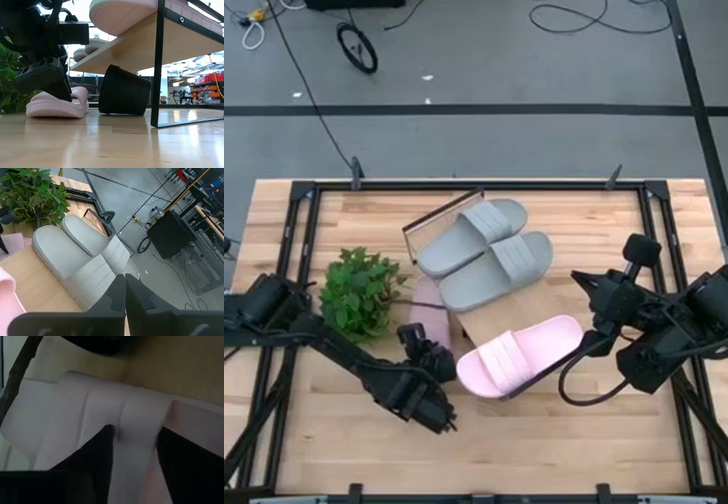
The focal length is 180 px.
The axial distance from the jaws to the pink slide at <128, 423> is 0.007 m.
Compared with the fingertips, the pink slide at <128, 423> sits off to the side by 0.004 m left.
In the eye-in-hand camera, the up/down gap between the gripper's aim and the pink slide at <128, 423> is 0.005 m up.
